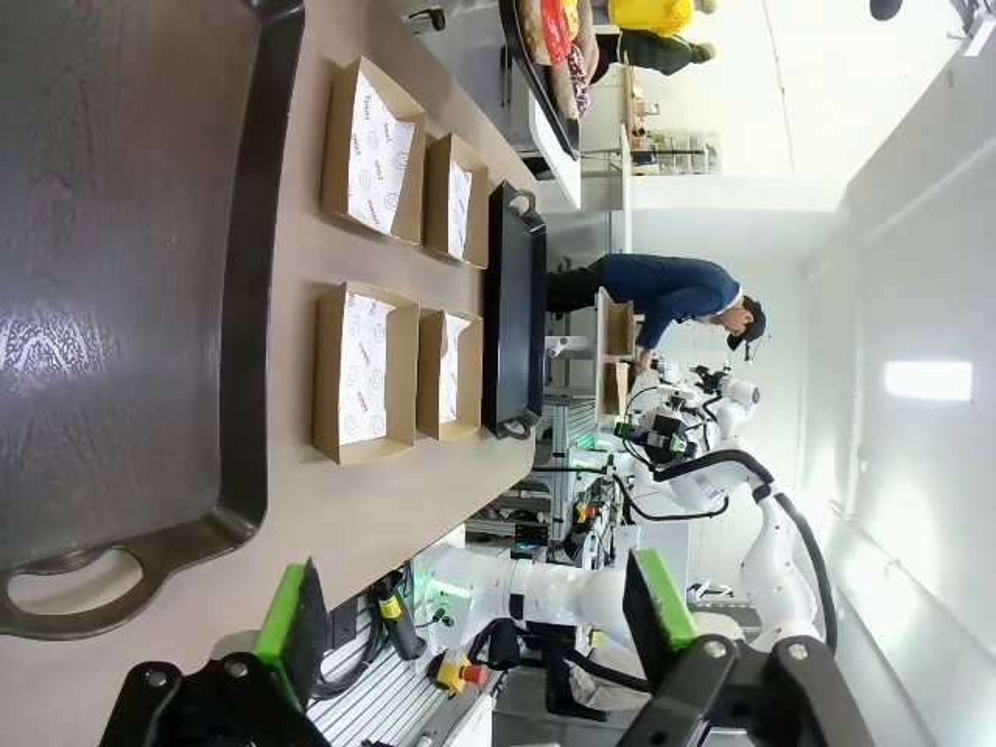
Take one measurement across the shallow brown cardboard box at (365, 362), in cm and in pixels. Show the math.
Real size ≈ 15.6 cm
Opposite edges: (362, 462), (369, 284)
Apparent size = √((369 − 362)² + (462 − 284)²) = 178 px
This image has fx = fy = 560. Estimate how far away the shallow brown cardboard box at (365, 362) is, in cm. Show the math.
Distance from the camera = focal length × real size ÷ apparent size = 560 × 15.6 ÷ 178 = 49.1 cm
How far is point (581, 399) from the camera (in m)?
2.577
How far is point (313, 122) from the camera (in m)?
0.405
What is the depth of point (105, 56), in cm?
20.9
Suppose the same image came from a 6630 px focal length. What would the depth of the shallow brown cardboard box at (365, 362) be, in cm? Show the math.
Distance from the camera = focal length × real size ÷ apparent size = 6630 × 15.6 ÷ 178 = 581.1 cm
